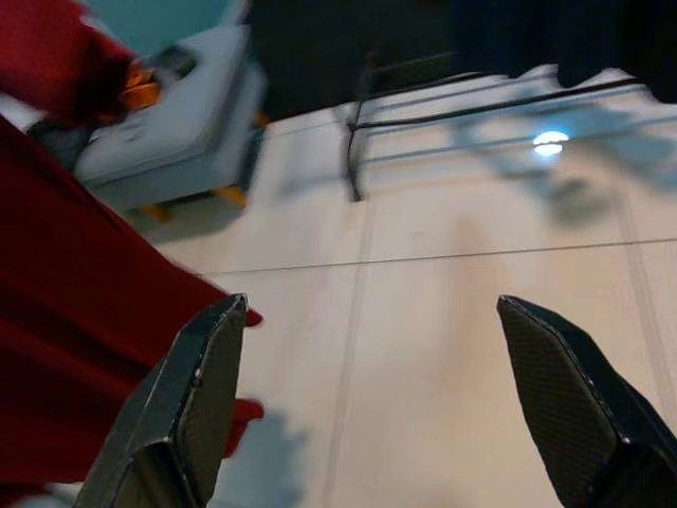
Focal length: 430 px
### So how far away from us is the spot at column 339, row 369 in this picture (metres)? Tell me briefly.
The camera is separated from the spot at column 339, row 369 by 0.849 m.

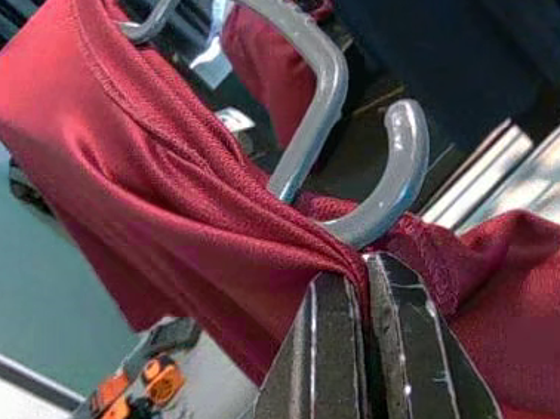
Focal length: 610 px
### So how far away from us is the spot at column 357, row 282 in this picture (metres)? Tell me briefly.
The camera is separated from the spot at column 357, row 282 by 0.094 m.

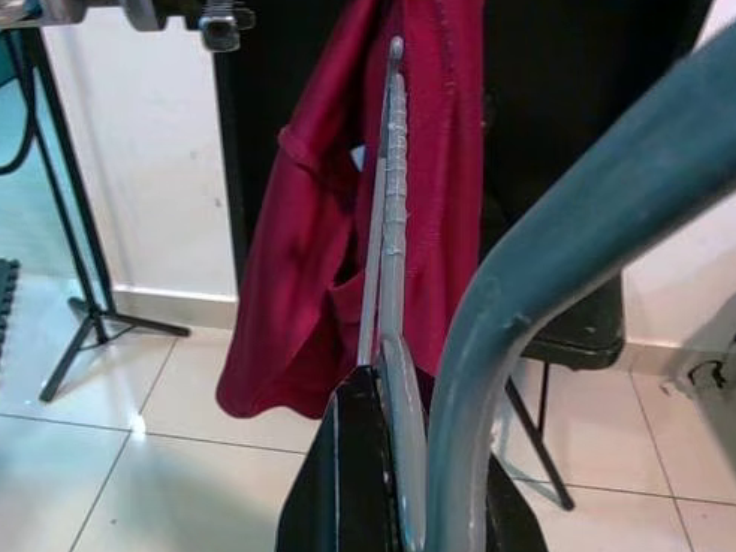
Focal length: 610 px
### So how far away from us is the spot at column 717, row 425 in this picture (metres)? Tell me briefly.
The camera is separated from the spot at column 717, row 425 by 1.199 m.

